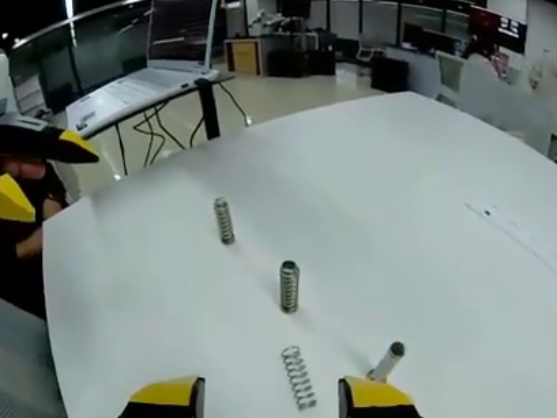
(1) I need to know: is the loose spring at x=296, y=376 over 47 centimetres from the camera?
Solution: no
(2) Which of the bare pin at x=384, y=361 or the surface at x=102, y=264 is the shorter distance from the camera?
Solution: the bare pin at x=384, y=361
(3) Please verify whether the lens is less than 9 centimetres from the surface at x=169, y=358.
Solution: no
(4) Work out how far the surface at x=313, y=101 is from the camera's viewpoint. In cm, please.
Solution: roughly 339.1 centimetres
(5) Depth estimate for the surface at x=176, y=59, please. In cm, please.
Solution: roughly 50.2 centimetres
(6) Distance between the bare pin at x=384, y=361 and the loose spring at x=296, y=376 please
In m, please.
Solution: roughly 0.074 metres
